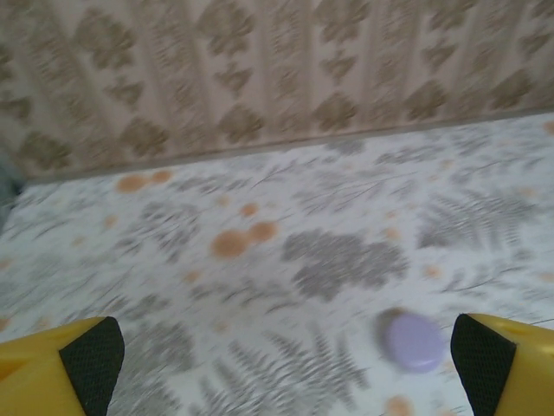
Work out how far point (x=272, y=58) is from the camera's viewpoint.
around 43 centimeters

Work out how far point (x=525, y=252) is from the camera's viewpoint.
around 35 centimeters

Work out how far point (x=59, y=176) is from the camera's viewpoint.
around 49 centimeters

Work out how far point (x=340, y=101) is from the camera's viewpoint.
around 49 centimeters

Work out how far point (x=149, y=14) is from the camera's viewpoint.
around 38 centimeters

